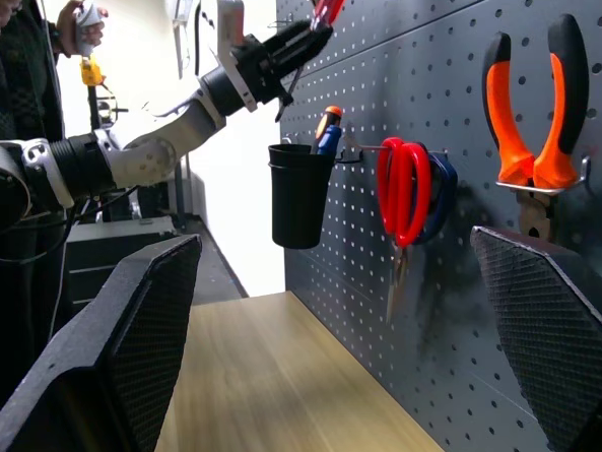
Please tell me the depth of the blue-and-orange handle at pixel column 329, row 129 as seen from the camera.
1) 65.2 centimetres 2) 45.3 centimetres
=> 2) 45.3 centimetres
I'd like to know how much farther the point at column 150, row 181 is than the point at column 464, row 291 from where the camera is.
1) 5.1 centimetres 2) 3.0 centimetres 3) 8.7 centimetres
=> 1) 5.1 centimetres
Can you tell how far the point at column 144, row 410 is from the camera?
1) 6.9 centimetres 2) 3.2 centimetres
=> 1) 6.9 centimetres
